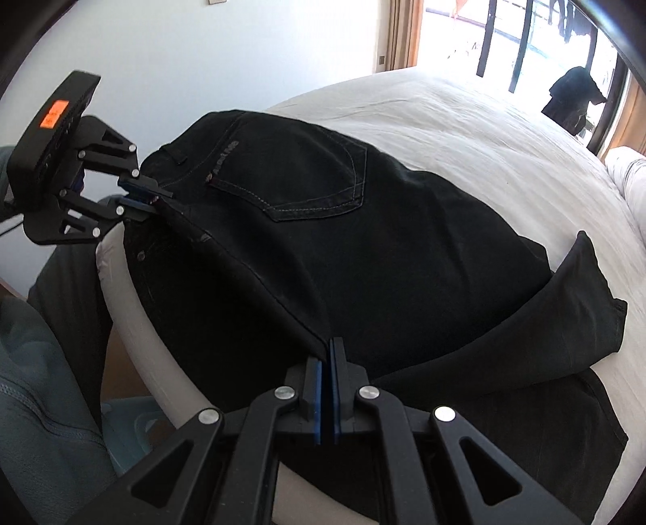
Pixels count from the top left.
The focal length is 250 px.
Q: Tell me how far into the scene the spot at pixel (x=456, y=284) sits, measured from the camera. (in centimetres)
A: Approximately 14.8 centimetres.
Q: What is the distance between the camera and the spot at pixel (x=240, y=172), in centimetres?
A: Roughly 17.7 centimetres.
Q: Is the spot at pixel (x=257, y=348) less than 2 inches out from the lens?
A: no
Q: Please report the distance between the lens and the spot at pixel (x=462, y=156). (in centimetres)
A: Its depth is about 27.0 centimetres.
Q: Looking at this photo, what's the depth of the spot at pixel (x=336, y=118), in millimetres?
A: I'd say 310 millimetres.
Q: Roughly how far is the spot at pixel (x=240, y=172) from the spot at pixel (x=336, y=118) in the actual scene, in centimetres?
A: Best guess: 22.0 centimetres.
